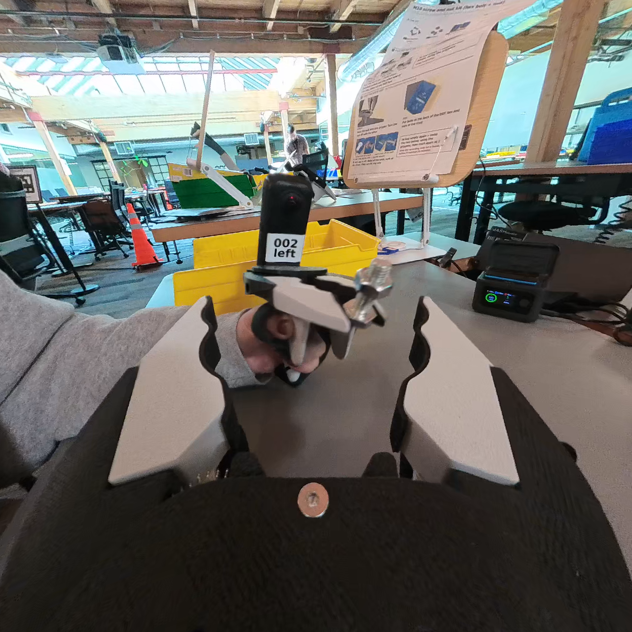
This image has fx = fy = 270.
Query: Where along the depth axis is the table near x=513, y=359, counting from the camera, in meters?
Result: Roughly 0.29 meters.
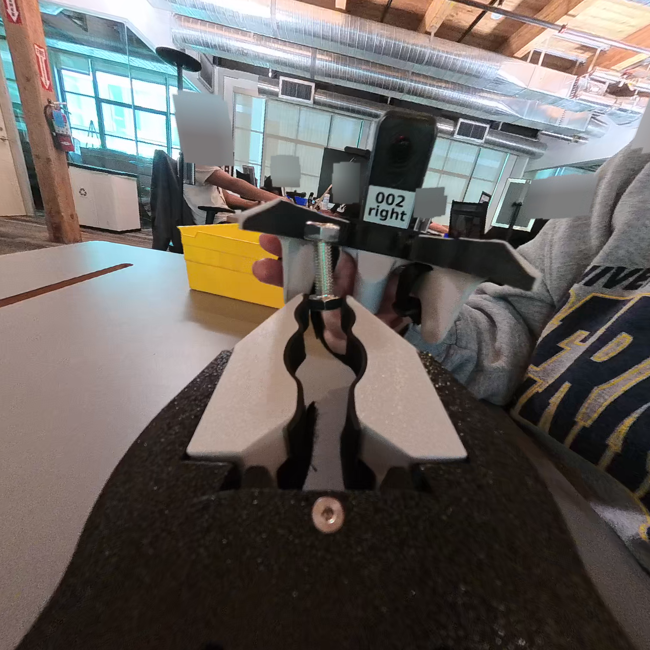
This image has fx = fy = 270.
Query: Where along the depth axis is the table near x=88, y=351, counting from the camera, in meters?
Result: Roughly 0.27 meters.
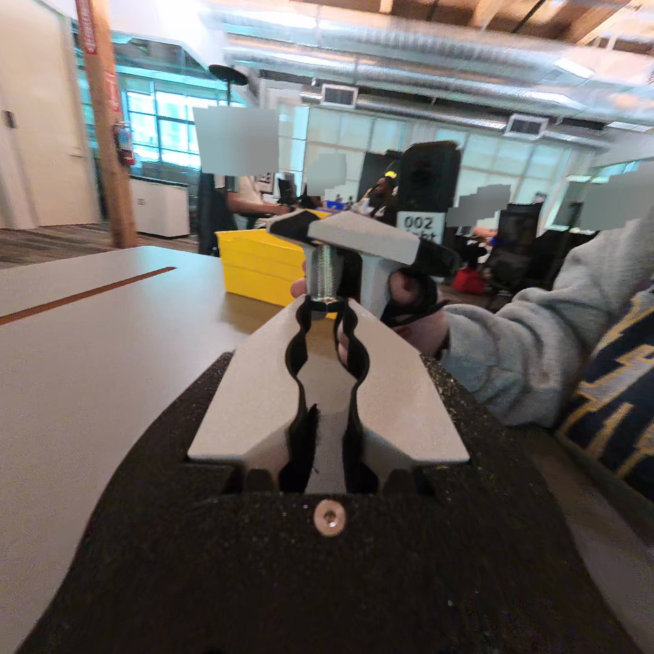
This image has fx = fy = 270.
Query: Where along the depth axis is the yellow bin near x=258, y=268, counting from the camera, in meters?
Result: Roughly 0.45 meters.
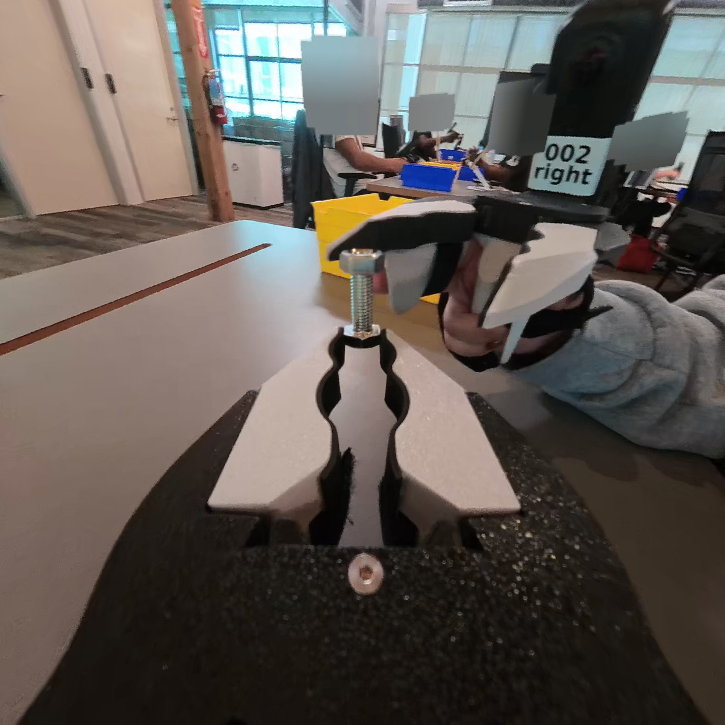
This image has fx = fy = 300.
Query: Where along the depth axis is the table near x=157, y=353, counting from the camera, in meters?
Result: Roughly 0.29 meters.
